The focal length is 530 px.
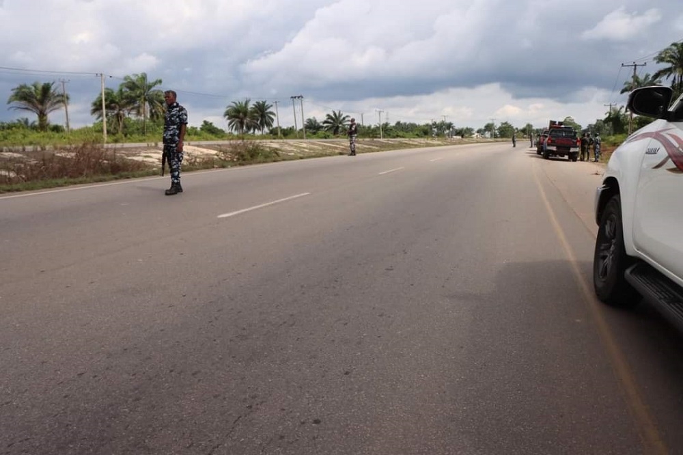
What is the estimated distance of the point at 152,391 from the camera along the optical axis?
298cm

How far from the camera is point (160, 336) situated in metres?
3.72

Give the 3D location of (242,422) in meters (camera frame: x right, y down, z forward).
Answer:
(-0.51, 0.99, 2.70)

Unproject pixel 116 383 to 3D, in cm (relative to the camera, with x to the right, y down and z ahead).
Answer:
(-130, 90, 307)

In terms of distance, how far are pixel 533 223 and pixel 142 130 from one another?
187ft

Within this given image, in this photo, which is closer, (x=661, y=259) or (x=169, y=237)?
(x=661, y=259)

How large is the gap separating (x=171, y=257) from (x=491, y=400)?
157 inches

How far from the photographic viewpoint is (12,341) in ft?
11.8

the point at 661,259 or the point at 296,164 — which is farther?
the point at 296,164

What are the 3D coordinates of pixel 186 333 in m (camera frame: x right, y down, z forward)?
(-1.11, 0.75, 3.78)

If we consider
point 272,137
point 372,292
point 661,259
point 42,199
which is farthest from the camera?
point 272,137

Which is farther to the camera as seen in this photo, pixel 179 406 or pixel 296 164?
pixel 296 164

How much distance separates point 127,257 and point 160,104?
61.2 metres

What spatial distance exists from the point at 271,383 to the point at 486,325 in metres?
1.79

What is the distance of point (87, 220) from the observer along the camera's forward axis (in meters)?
8.10

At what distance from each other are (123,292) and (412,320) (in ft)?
8.24

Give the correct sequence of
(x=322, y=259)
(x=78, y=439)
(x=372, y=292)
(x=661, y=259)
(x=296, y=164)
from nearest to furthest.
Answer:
(x=78, y=439)
(x=661, y=259)
(x=372, y=292)
(x=322, y=259)
(x=296, y=164)

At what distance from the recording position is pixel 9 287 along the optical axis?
4.75 metres

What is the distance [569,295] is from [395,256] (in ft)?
6.34

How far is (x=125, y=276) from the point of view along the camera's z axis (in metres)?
5.12

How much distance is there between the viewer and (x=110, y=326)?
3.87m

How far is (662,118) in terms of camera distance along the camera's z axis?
380 cm

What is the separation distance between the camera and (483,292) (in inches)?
190
